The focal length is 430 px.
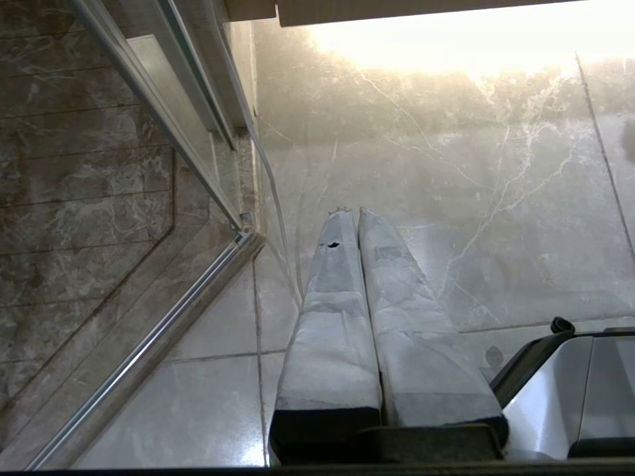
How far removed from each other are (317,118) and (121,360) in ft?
1.531

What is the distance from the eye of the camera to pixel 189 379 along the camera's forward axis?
0.594m

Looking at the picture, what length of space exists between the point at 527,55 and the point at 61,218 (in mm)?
796

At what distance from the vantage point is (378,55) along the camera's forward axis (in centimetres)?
73.5

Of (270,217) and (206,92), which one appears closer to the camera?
(206,92)

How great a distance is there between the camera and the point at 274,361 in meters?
0.602

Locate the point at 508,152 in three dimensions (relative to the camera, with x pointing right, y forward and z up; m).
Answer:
(0.305, 0.684, 0.137)

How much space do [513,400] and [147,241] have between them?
51.4 centimetres

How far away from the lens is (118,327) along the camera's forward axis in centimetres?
58.8

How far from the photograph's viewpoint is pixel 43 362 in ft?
1.920

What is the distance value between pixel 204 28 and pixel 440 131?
40.3 centimetres

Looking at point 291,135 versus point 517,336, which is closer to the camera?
point 517,336

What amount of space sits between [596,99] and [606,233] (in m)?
0.230

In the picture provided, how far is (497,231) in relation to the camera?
2.136ft

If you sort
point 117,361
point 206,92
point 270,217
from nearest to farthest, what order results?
point 206,92 → point 117,361 → point 270,217

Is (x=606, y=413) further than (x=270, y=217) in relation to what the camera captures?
No

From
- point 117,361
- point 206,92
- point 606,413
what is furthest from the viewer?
point 117,361

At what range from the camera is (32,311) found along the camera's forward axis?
0.603 meters

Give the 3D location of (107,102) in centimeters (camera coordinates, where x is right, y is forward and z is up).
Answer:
(-34.2, 69.9, 22.0)

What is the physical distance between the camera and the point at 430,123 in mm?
701

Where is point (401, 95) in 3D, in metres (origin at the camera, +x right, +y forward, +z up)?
(0.139, 0.715, 0.237)

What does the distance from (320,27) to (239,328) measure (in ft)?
1.571

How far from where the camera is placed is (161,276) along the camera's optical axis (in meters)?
0.608
